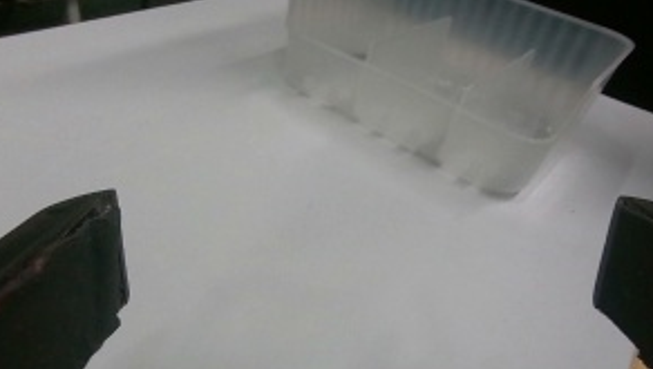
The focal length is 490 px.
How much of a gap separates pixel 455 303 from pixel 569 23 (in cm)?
25.4

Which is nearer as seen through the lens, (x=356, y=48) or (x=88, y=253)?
(x=88, y=253)

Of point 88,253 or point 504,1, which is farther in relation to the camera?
point 504,1

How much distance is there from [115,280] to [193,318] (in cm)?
14.7

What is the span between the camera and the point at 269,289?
23.9 cm

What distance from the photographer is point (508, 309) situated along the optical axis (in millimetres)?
254

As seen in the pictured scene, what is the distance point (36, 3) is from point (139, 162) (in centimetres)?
217.7

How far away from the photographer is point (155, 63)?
0.411 metres

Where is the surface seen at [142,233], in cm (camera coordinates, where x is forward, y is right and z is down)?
(25.5, -9.8, 2.6)

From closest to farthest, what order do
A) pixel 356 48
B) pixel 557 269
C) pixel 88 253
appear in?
pixel 88 253, pixel 557 269, pixel 356 48

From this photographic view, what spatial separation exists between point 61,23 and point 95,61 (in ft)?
5.997

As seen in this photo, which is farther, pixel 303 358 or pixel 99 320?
pixel 303 358

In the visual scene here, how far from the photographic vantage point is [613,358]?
0.784 feet

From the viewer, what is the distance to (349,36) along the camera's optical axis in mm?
474

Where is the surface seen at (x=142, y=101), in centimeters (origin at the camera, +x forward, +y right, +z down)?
(36.0, -13.8, -6.2)

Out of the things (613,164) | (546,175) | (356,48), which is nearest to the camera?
(546,175)

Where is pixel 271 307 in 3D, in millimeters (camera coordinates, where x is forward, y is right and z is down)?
(231, -26, 59)

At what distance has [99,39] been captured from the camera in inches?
17.00

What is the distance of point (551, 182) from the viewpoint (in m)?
0.361

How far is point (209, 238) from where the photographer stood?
260 millimetres

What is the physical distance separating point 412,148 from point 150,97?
0.200m

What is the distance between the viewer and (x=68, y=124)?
1.055ft

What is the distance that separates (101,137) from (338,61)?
0.173 m
